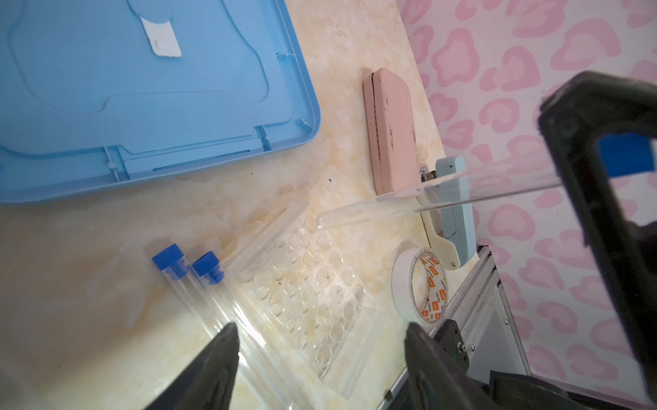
Input: From the camera's view, the tape roll is not on which side of the blue lid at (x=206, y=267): right or left?
Output: left
Input: A tool is carried from the tape roll straight over to the blue lid. Does it head right or left in the picture?
Output: left
Input: If a photographer sorted just the tape roll and the blue lid into near and far layers, would the tape roll go in the foreground or the background?
Output: the background
